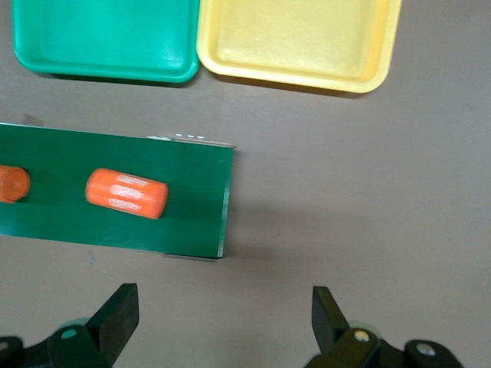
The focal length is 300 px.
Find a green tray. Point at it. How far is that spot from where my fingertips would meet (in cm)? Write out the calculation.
Where the fingertips would meet: at (227, 293), depth ≈ 16.4 cm
Green tray: at (58, 159), depth ≈ 38.0 cm
Ahead = object depth - fingertip depth = 38.0 - 16.4 = 21.6 cm
Right of the fingertips ≈ -23.3 cm
Down from the fingertips ≈ -9.4 cm
Distance = √(ahead² + right² + down²) = √(21.6² + (-23.3)² + (-9.4)²) = 33.1 cm
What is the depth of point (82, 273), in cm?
47.3
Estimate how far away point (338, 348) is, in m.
0.098
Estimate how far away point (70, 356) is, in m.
0.094
